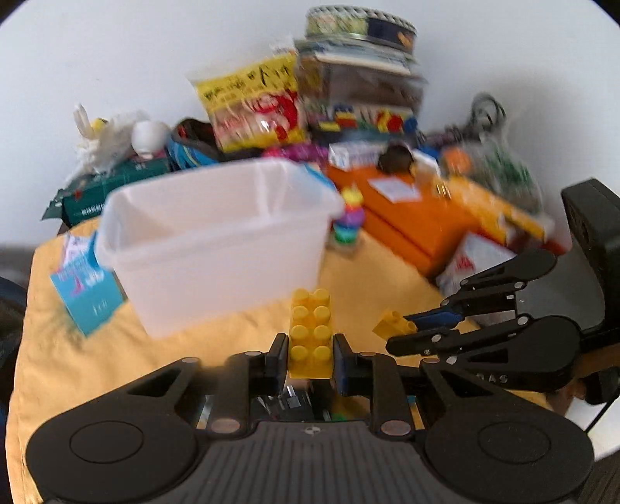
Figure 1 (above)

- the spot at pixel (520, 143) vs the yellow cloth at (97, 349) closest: the yellow cloth at (97, 349)
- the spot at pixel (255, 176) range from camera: 0.405 metres
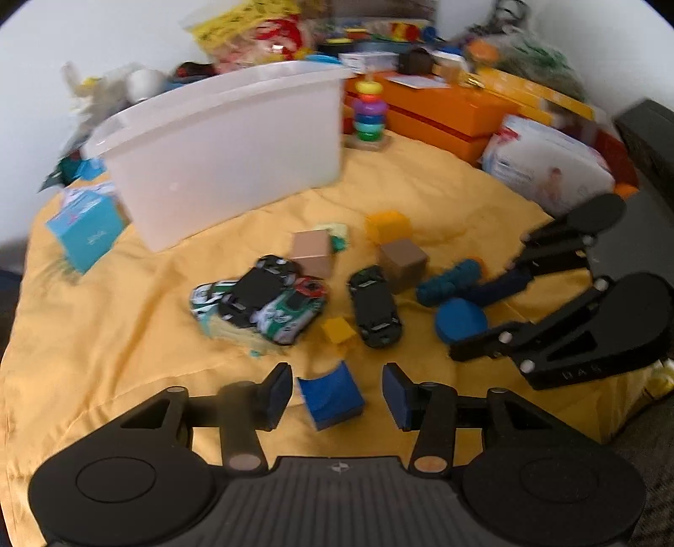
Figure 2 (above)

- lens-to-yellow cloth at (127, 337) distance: 0.206 metres
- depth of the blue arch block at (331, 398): 0.172 metres
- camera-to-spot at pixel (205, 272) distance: 0.256 metres
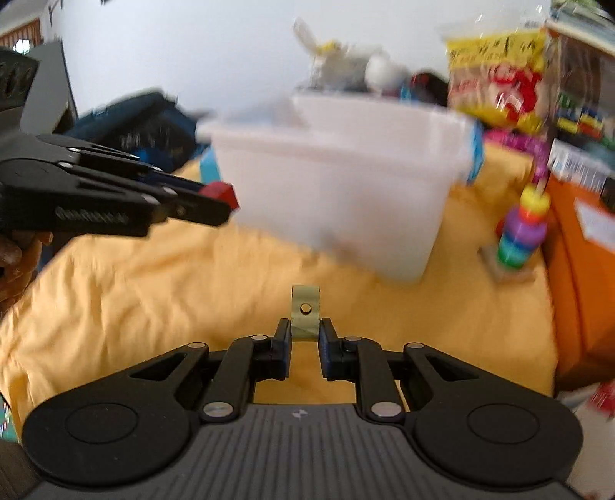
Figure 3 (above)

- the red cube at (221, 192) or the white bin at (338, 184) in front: the red cube
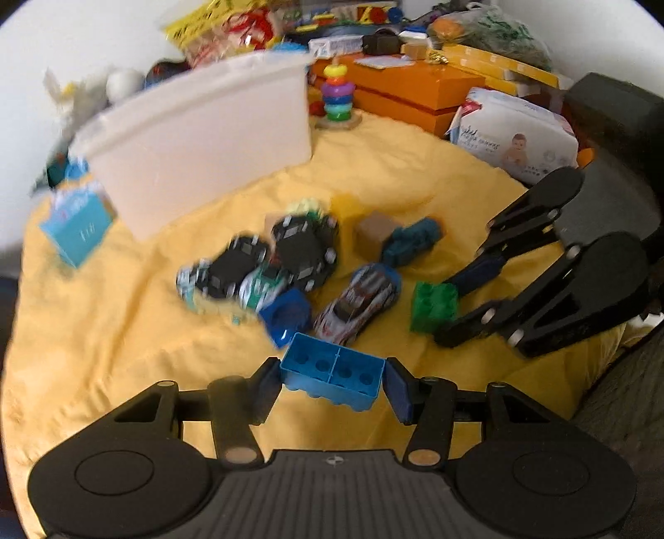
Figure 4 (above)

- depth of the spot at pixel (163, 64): 0.468 metres
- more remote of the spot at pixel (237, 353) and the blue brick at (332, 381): the spot at pixel (237, 353)
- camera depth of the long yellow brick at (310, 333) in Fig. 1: 0.146 metres
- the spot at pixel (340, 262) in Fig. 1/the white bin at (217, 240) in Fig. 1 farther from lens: the spot at pixel (340, 262) in Fig. 1
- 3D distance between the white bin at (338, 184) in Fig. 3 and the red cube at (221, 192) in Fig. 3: 0.110 metres
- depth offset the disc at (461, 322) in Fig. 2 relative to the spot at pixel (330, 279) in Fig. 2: -0.052 metres
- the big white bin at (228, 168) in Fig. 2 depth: 0.268 metres
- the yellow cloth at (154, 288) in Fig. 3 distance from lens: 0.281 metres
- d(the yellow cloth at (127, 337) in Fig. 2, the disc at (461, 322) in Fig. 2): 0.248 metres
